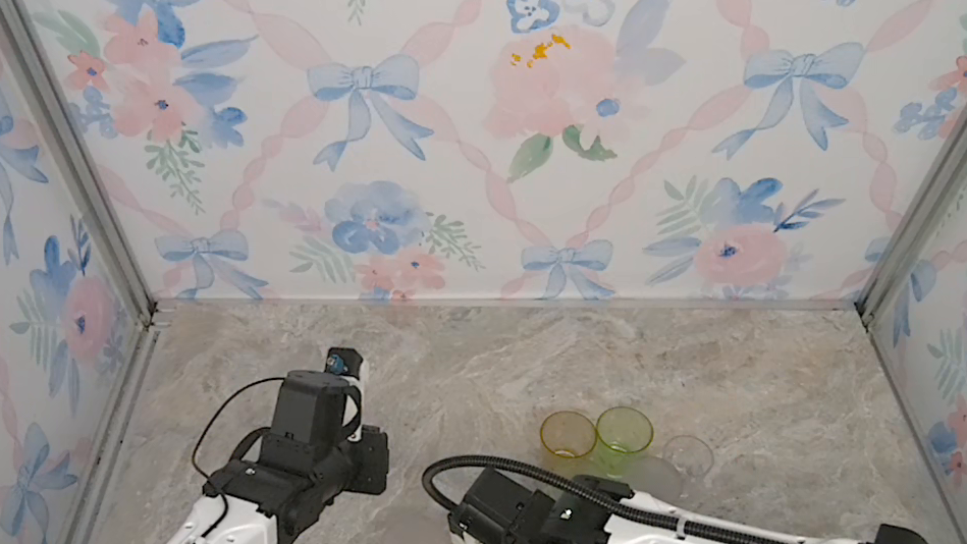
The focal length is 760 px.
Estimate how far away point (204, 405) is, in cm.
111.8
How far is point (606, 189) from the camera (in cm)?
112.6
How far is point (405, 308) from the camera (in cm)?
125.4
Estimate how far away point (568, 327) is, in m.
1.23
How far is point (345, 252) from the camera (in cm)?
121.3
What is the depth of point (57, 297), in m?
1.04
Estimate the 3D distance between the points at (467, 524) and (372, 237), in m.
0.63
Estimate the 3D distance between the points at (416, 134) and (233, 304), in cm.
42.9
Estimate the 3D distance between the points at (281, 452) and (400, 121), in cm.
56.7
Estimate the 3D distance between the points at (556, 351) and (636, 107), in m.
0.37
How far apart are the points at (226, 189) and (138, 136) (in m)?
0.14
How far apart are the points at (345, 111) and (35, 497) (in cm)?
64.7
